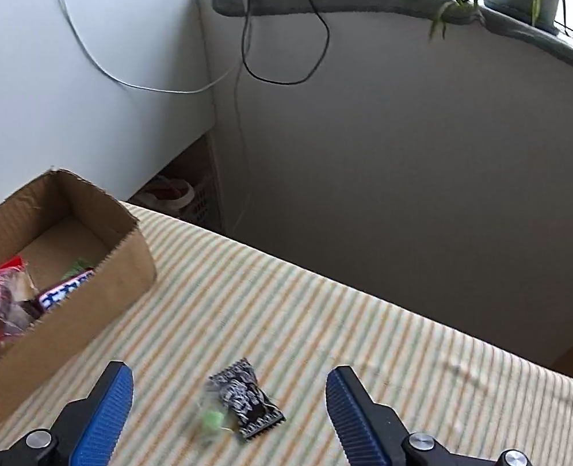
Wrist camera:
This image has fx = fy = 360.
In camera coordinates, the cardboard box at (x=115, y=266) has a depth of 22.1 cm.
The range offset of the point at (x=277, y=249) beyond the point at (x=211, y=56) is 26.7 cm.
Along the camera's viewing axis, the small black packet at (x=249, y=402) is 19.9 cm out.
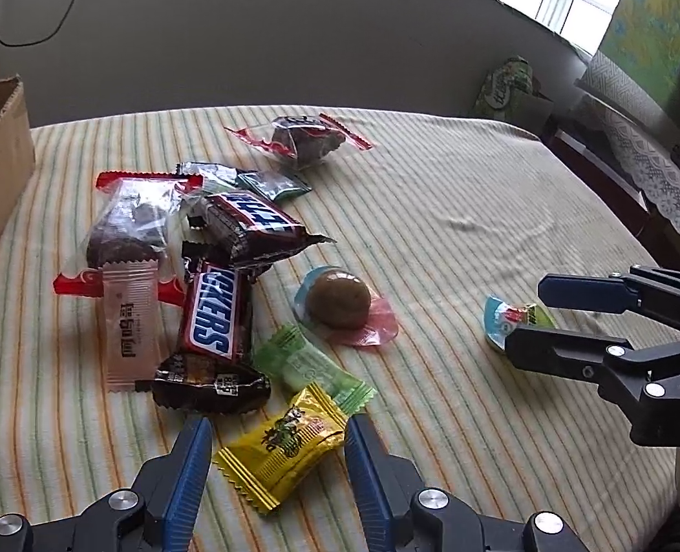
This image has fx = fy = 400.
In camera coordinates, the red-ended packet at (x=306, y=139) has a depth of 24.0 cm.
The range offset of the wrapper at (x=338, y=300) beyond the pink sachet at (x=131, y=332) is 4.2 cm.
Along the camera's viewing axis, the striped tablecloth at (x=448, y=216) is 26.8 cm out.
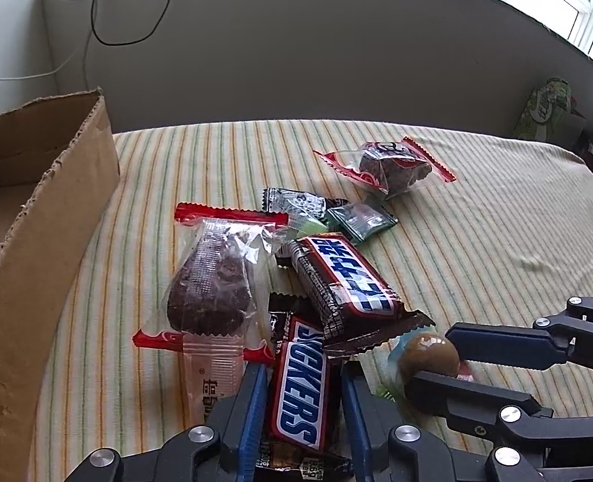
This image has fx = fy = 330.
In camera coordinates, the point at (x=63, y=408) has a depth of 10.3 cm.
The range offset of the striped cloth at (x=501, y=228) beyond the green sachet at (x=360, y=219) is 2.9 cm.
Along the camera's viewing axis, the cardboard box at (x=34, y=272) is 10.5 cm out.
